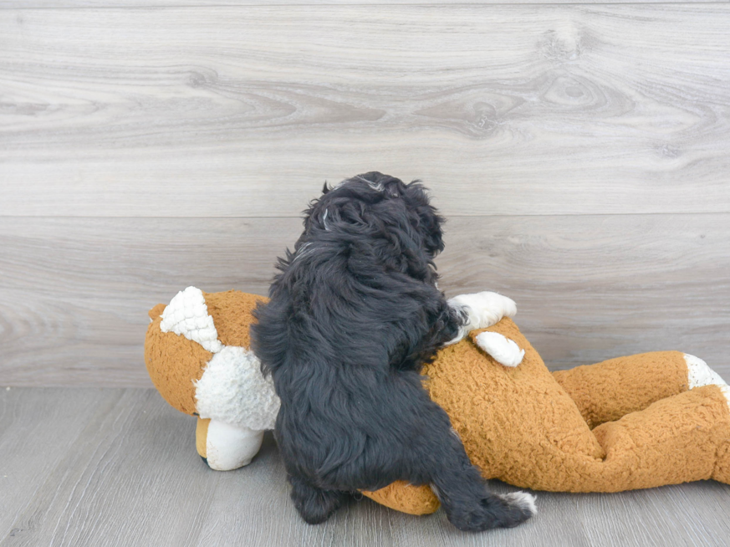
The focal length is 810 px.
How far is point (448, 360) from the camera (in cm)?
77.6
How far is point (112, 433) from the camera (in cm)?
95.9
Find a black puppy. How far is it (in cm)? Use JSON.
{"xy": [371, 355], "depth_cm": 70.6}
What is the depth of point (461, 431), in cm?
76.4
